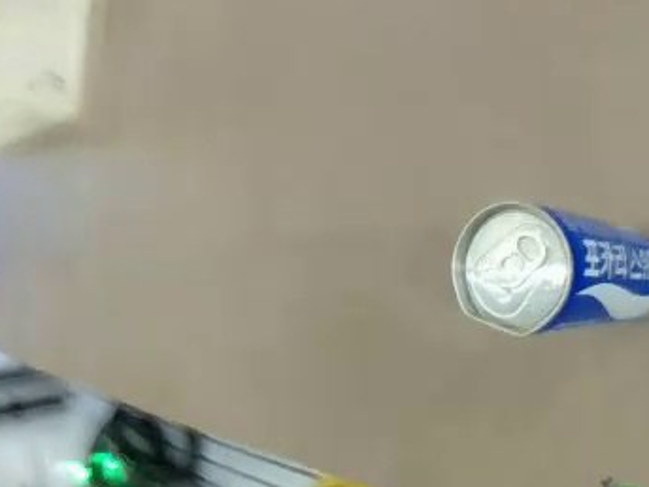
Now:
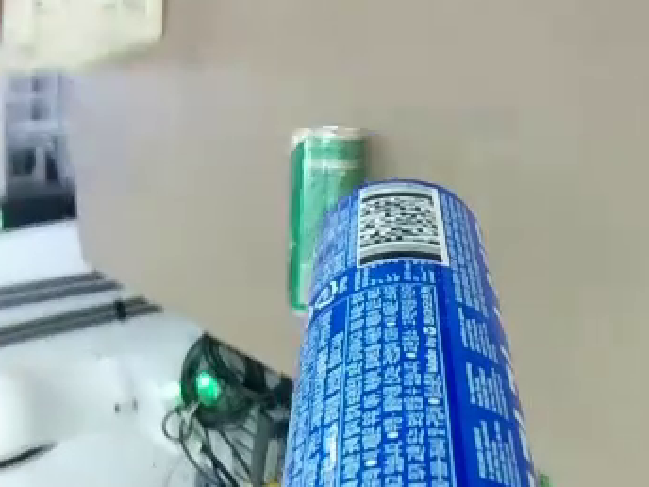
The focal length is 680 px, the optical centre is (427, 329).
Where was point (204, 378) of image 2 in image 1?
[111, 461]
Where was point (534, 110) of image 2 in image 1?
[436, 156]
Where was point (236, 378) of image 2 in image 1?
[144, 457]
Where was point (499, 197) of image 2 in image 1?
[406, 236]
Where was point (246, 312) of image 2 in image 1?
[160, 376]
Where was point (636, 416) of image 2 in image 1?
[543, 415]
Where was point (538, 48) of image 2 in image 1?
[438, 103]
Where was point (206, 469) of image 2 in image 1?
out of view
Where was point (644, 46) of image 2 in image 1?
[530, 93]
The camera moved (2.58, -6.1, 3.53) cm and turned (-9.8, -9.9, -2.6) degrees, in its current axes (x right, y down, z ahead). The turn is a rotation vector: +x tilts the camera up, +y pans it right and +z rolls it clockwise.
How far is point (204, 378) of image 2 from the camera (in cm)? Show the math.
In image 1: (111, 461)
Lens distortion: too large to triangulate
Depth by eye ≈ 96.8 cm
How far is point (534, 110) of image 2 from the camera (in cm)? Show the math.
In image 1: (436, 156)
Lens distortion: too large to triangulate
Depth by eye ≈ 38.2 cm
